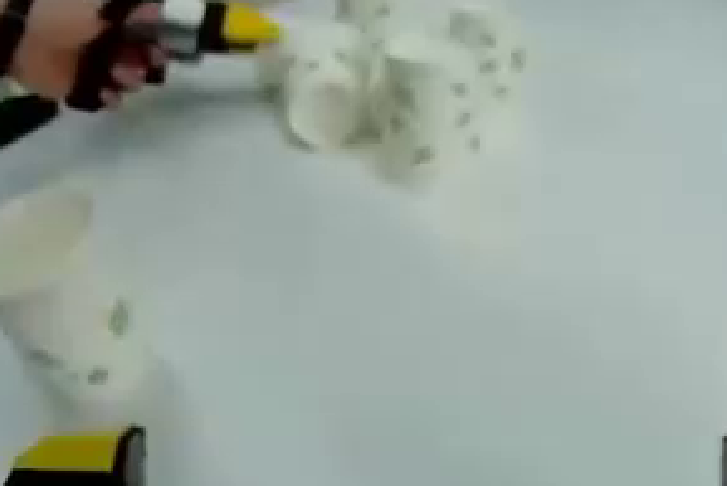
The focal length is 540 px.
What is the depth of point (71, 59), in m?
0.341
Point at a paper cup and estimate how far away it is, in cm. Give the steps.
Pixel: (426, 99)
Edge pixels: (417, 34), (433, 175)
Size in the image = sqrt((433 - 417)**2 + (175 - 34)**2) = 142 px
Physical size ~ 8.5 cm
Depth = focal length * physical size / size in the image = 540 * 8.5 / 142 = 32.3 cm
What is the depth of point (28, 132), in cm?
43.2
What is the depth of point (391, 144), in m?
0.330
